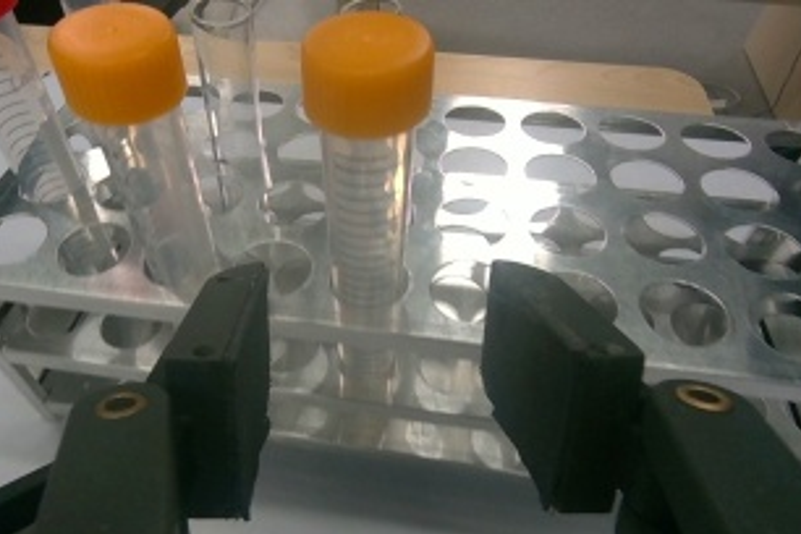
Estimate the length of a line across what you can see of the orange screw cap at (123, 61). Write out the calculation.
True span ≈ 1.9 cm
Edge pixels: (62, 82), (176, 44)
Span in the image = sqrt((176 - 62)^2 + (82 - 44)^2) = 120 px
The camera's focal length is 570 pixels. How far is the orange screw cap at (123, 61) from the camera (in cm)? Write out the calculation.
Depth = focal length * true span / span in the image = 570 * 1.9 / 120 = 9.0 cm
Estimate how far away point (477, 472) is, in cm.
18.0
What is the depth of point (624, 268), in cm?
13.3
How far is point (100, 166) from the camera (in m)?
0.16
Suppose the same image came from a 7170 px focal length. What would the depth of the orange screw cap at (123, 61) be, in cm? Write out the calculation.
Depth = focal length * true span / span in the image = 7170 * 1.9 / 120 = 113.5 cm
